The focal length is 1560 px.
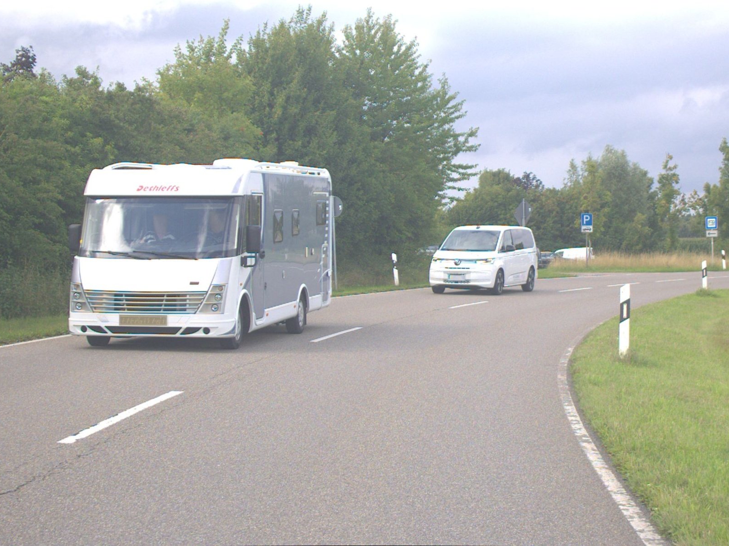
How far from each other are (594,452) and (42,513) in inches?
183

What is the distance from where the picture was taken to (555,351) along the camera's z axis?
22.2 metres

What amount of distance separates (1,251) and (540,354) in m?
12.8

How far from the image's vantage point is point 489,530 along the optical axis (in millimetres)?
8400

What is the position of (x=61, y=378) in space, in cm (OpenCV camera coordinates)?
(-315, 110, 1624)

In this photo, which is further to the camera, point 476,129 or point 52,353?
point 476,129

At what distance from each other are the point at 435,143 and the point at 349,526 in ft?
156

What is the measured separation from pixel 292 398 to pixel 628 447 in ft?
14.1

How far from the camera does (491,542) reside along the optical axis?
8.04m

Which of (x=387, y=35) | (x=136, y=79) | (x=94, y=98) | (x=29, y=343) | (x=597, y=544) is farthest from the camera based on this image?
(x=387, y=35)

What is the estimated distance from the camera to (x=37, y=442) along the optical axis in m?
11.2

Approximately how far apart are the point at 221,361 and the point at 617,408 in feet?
20.7

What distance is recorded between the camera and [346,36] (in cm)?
5753

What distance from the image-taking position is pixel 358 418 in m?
13.4

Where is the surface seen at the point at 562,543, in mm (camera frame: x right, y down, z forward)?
(1032, 1403, 8164)

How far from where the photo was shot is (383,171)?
51.1m

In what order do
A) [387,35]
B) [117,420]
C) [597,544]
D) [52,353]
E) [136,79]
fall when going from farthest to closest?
[387,35]
[136,79]
[52,353]
[117,420]
[597,544]

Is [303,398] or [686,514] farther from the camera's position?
[303,398]

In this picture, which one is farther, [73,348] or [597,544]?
[73,348]

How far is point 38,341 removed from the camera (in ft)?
71.7

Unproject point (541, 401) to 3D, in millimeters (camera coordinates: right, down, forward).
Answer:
(1724, 1241, 15171)

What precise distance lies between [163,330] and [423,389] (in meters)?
6.17

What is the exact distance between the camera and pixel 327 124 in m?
49.6
